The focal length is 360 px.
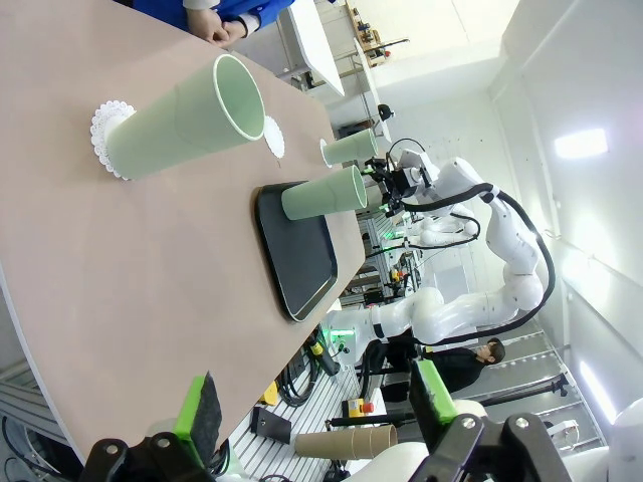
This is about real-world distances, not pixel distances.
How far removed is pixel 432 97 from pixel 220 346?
16.621 feet

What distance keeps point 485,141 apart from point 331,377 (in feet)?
15.334

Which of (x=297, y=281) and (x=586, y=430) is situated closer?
(x=297, y=281)

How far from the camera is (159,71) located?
0.430 meters

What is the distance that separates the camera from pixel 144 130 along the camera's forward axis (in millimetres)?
307

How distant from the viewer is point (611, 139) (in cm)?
215.9

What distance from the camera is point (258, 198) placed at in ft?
2.024

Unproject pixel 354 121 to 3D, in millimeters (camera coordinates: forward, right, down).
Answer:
(4307, 420, -1531)

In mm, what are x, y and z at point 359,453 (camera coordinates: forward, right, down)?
(765, 93, 494)

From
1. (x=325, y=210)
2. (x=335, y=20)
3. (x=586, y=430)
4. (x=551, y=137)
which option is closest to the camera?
(x=325, y=210)

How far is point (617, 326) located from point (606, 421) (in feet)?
2.989

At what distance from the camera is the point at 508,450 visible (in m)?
0.076

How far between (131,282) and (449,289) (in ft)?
8.548

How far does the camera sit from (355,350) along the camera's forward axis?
3.931ft

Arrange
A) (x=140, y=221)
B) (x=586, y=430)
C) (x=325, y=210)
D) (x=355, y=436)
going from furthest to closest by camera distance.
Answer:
(x=586, y=430) > (x=355, y=436) > (x=325, y=210) > (x=140, y=221)

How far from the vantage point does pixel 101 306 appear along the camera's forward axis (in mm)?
298

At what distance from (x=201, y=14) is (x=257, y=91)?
474 mm

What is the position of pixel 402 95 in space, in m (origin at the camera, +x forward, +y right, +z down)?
(4.442, 1.082, -1.964)

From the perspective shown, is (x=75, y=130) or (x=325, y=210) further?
(x=325, y=210)

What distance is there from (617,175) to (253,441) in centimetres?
309.5

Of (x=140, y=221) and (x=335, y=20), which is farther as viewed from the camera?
(x=335, y=20)

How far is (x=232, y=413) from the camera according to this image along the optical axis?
440 mm

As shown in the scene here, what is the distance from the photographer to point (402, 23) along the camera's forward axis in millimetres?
4239
